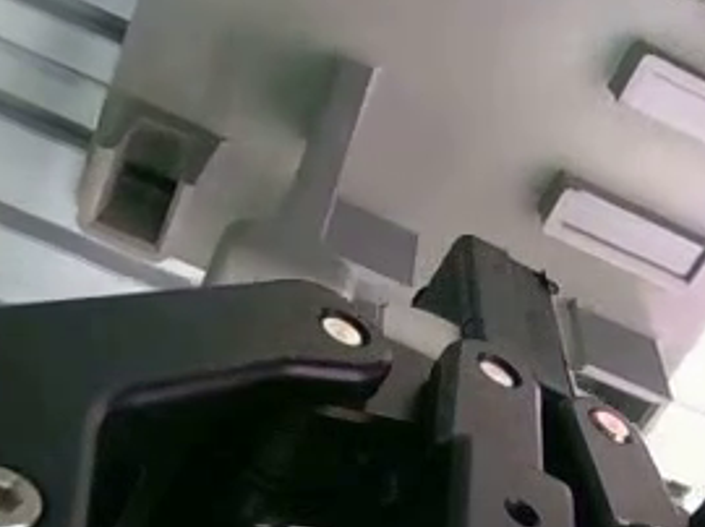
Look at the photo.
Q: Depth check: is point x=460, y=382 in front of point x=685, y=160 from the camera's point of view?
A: yes
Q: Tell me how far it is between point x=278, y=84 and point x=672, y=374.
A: 17.4 cm
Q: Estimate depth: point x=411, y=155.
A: 34.0 cm
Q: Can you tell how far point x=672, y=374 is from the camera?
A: 37.0 cm
